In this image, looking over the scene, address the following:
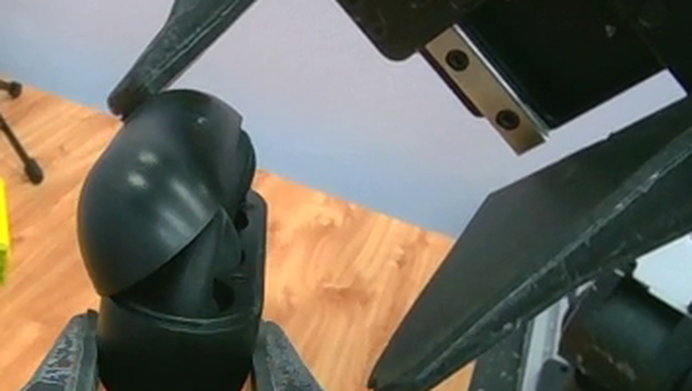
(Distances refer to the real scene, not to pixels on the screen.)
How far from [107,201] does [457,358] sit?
0.263 feet

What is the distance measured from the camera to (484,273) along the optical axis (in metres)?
0.179

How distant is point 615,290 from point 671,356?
0.050 m

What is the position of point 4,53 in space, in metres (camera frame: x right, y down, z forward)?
(-0.406, -0.172, 0.958)

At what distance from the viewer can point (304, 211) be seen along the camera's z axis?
2.690 feet

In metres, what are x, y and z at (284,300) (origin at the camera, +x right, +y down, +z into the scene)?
(-0.051, 0.085, 0.679)

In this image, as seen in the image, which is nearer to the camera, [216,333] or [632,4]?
[216,333]

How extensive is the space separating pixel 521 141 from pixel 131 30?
0.760 m

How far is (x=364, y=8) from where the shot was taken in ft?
0.696

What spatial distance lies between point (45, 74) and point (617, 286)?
27.13 inches

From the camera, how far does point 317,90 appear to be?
87.6cm

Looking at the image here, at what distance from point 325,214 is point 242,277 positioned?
70.3 cm

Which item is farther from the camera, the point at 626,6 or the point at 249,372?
the point at 626,6

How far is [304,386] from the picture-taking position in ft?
0.363

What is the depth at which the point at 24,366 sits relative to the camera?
53.1 cm

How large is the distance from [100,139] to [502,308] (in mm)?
740

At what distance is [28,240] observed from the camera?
25.71 inches

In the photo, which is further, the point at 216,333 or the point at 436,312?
the point at 436,312

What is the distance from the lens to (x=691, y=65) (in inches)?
7.51

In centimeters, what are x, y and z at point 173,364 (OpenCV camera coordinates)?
(-2.3, 2.3, 11.1)

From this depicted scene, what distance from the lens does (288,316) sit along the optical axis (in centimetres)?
66.2
